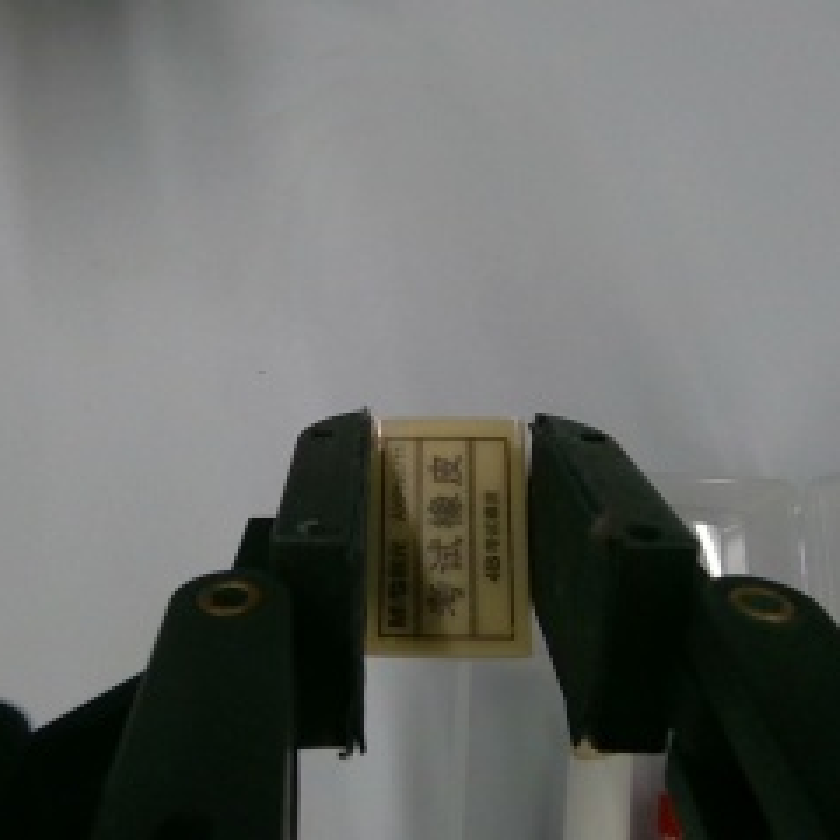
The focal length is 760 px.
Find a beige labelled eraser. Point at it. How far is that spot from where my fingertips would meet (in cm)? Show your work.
Where the fingertips would meet: pixel (433, 464), depth ≈ 11.2 cm
Beige labelled eraser: pixel (449, 516), depth ≈ 8.6 cm
Ahead = object depth - fingertip depth = 8.6 - 11.2 = -2.6 cm
Right of the fingertips ≈ 0.0 cm
Down from the fingertips ≈ 0.4 cm
Distance = √(ahead² + right² + down²) = √((-2.6)² + 0.0² + 0.4²) = 2.6 cm
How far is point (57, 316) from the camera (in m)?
0.202
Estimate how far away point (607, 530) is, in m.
0.068
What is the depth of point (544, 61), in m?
0.234
